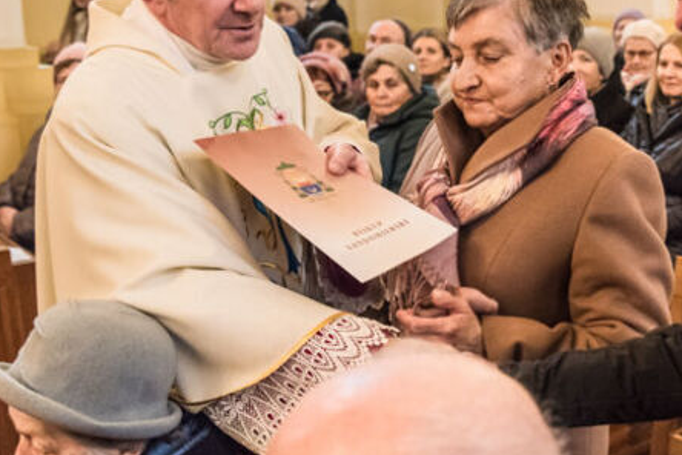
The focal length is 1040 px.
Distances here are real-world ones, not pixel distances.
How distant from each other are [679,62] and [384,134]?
4.03ft

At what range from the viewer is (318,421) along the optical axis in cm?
93

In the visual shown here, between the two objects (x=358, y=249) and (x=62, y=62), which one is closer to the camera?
(x=358, y=249)

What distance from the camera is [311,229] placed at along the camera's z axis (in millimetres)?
1674

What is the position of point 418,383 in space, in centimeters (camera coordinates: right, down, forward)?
(7, 14, 92)

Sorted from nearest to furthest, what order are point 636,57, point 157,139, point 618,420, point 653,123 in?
point 618,420 < point 157,139 < point 653,123 < point 636,57

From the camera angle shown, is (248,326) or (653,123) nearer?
(248,326)

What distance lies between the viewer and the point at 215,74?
2.09 meters

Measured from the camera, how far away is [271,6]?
27.3 feet

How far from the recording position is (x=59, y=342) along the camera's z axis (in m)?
1.72

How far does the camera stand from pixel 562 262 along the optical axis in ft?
6.04

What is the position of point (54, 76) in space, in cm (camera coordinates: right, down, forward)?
(-135, -73, 529)

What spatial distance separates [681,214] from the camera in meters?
3.42

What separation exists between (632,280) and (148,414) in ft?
2.76

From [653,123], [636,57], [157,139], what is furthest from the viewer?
[636,57]

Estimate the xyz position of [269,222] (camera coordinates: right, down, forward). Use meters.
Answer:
(-0.13, -0.01, 2.08)

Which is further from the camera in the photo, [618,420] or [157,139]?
[157,139]

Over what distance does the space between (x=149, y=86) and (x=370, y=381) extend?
114 cm

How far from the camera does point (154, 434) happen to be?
5.73ft

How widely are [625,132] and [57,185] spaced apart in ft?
8.80

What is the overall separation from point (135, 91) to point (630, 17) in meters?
5.25

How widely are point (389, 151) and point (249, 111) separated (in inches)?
80.7

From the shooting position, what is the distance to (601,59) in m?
4.30
